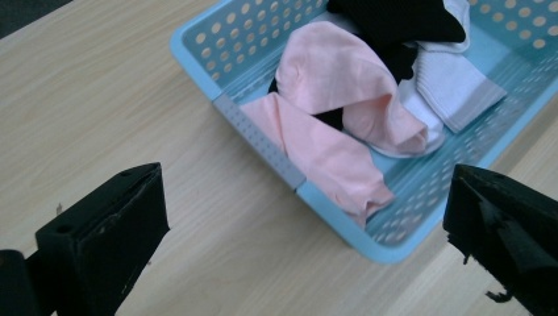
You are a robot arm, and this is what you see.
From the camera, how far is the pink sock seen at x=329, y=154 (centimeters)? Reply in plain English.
Approximately 24.5 centimeters.
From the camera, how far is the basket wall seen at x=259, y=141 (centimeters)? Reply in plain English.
Approximately 17.6 centimeters.
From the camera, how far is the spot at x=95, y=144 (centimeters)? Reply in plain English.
Approximately 26.7 centimeters.
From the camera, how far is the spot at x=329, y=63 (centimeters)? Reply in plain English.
Approximately 25.1 centimeters.
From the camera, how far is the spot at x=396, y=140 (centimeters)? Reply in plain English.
Approximately 23.4 centimeters.
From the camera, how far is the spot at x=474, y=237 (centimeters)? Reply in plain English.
Approximately 7.6 centimeters.
